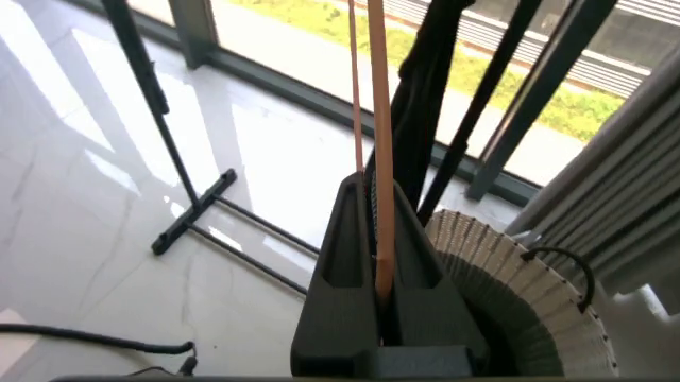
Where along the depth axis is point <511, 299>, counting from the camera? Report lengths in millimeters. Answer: 1065 mm.
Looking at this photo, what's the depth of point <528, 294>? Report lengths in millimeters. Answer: 1023 mm.
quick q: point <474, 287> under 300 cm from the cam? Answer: Yep.
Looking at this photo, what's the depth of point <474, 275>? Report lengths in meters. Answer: 1.116 m.
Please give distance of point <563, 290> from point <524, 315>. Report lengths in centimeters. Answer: 15.2 cm.
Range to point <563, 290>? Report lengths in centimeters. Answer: 95.4 cm.
